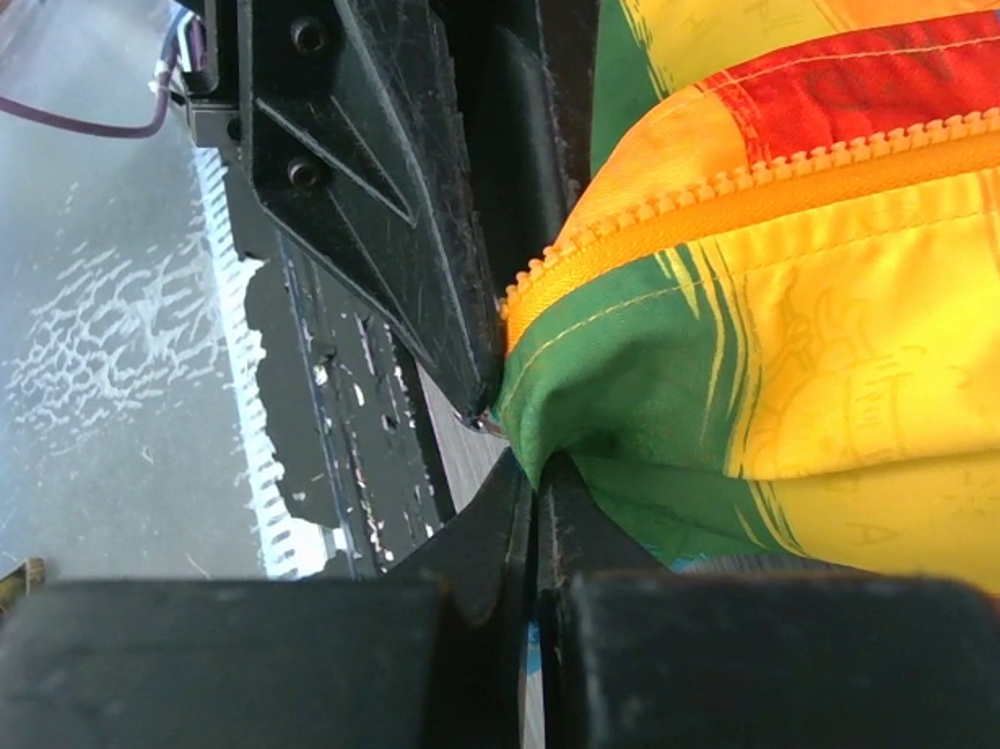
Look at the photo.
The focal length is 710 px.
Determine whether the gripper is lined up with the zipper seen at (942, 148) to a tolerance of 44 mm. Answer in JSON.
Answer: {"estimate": false}
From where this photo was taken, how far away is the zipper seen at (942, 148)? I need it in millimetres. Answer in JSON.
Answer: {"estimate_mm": 107}
